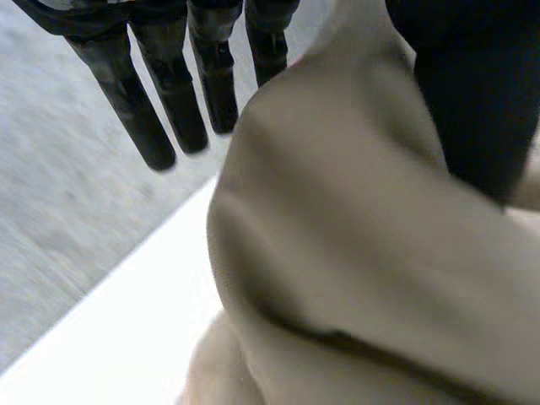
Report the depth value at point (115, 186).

62.0 cm from the camera.

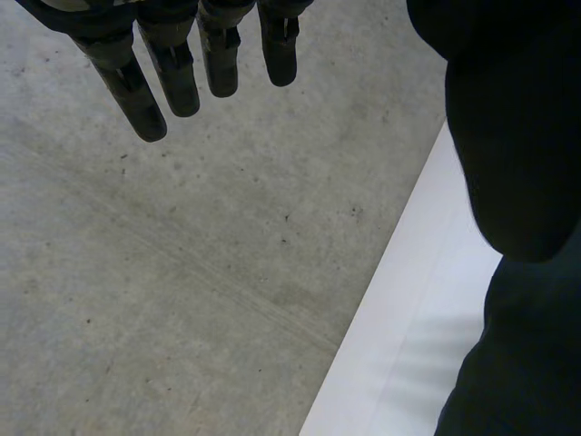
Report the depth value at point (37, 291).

45.7 cm from the camera.

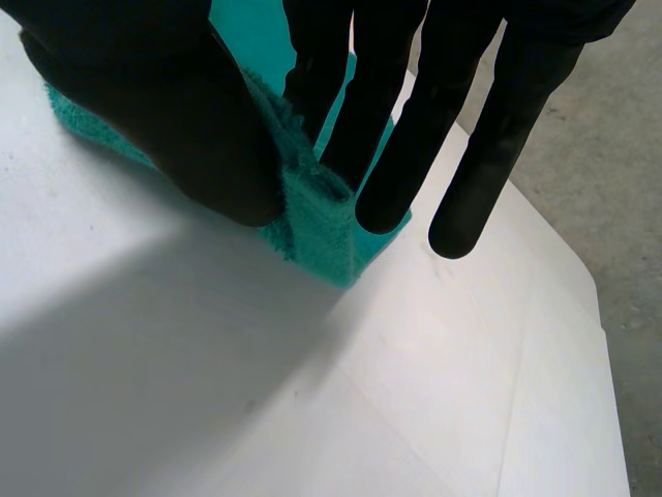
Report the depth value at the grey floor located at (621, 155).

56.4 cm from the camera.

